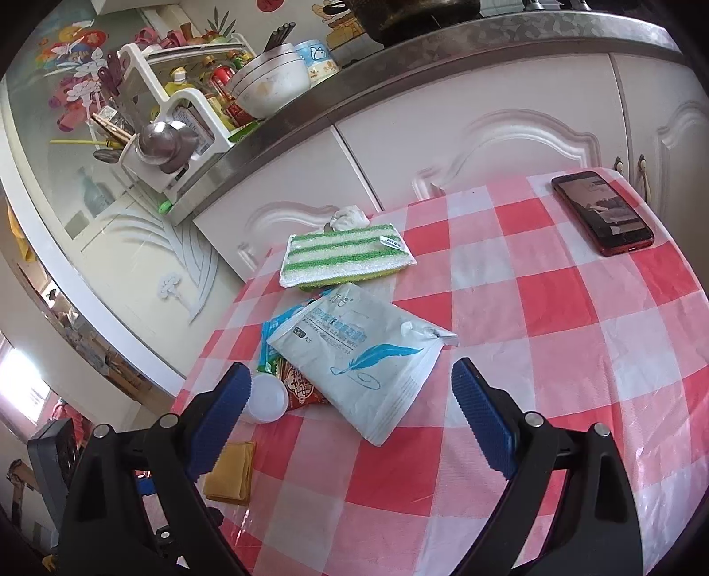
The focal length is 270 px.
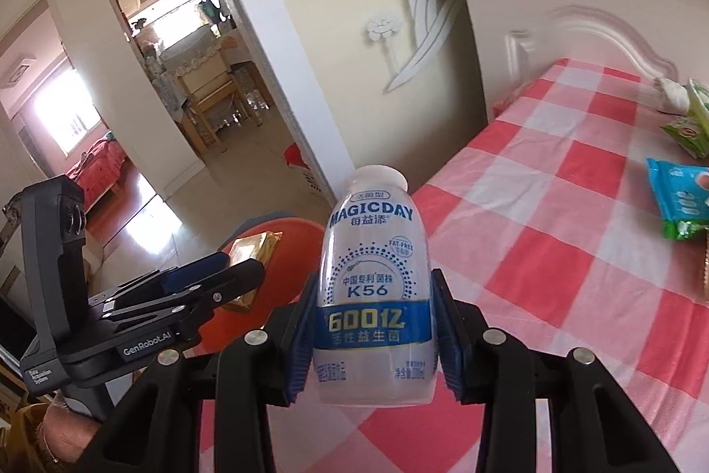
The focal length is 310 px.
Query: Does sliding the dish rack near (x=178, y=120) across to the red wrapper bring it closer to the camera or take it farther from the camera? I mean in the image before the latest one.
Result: closer
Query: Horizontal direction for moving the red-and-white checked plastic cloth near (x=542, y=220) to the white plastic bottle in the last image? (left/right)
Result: left
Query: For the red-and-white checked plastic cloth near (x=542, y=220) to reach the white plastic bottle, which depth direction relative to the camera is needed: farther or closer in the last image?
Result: closer
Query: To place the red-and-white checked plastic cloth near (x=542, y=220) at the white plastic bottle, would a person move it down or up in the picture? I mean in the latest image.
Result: down
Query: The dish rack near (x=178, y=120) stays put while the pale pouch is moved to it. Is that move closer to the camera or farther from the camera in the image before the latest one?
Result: farther
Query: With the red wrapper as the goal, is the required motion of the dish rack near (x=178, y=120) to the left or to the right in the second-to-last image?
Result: right
